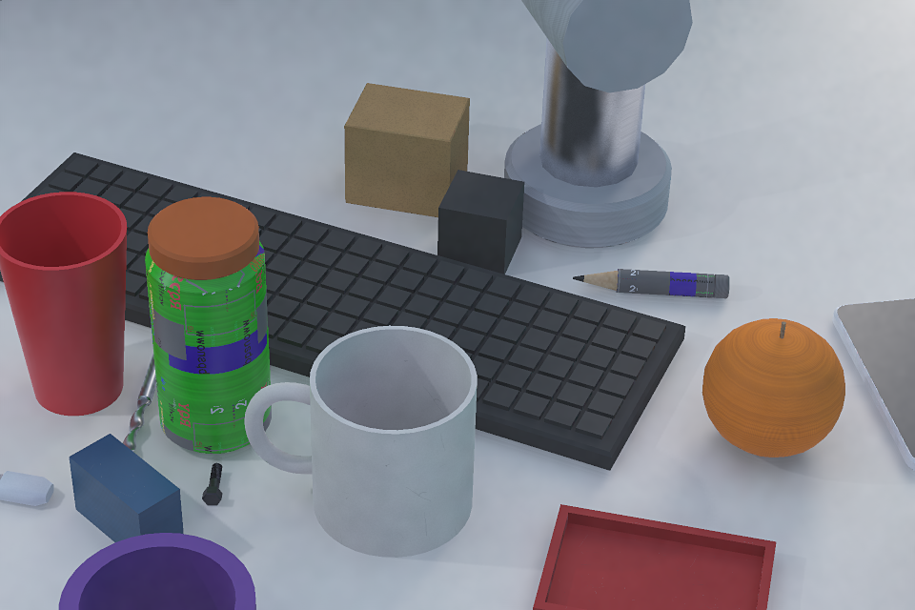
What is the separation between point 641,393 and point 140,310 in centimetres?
30.7

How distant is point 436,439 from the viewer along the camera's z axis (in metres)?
1.017

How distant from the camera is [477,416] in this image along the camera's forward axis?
113.4 centimetres

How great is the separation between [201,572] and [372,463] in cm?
10.2

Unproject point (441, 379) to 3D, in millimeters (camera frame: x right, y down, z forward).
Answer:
(-9, 41, 1083)

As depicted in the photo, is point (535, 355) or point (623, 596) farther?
point (535, 355)

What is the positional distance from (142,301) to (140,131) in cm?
21.2

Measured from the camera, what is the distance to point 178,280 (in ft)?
3.428

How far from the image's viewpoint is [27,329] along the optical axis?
110.5 centimetres

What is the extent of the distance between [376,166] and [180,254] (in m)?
0.280

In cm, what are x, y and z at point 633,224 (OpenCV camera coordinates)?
(11.3, -5.2, 127.7)

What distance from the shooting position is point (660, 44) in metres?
1.207

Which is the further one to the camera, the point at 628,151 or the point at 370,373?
the point at 628,151

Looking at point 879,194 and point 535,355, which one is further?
point 879,194

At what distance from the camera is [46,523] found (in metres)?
1.075

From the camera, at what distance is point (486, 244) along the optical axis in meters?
1.247

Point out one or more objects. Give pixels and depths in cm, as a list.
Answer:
- block [480, 220]: 123.7 cm

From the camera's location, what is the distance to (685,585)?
1046mm
